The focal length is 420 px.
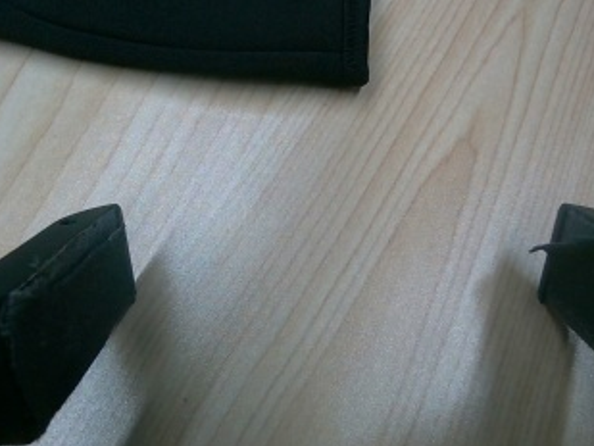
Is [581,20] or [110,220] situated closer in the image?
[110,220]

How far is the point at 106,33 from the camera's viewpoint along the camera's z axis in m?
0.122

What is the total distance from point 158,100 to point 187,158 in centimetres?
2.2

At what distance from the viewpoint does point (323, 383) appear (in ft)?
0.296

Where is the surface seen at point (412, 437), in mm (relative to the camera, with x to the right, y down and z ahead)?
(24, 45, 86)

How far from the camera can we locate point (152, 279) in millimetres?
100

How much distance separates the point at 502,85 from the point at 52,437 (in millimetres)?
143

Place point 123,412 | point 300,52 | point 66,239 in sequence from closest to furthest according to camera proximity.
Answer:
point 66,239 → point 123,412 → point 300,52

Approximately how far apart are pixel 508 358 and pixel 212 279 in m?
0.070

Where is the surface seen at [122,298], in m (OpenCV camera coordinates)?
(-0.034, 0.015, 0.081)

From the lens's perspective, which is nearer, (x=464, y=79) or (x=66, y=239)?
(x=66, y=239)

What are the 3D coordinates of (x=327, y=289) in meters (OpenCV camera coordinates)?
(0.007, 0.016, 0.098)

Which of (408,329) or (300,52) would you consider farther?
(300,52)

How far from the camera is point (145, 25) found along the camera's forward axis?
121mm

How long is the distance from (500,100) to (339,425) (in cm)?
9.7

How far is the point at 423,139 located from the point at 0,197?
11.3 cm

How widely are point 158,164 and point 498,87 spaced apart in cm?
9.9

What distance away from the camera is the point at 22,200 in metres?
0.109

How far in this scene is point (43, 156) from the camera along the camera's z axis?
0.114 meters

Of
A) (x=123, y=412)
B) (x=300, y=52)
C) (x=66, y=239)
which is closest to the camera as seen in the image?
(x=66, y=239)

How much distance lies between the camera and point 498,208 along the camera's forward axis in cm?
10.5

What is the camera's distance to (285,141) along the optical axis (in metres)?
0.114

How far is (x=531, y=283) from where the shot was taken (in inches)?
3.88
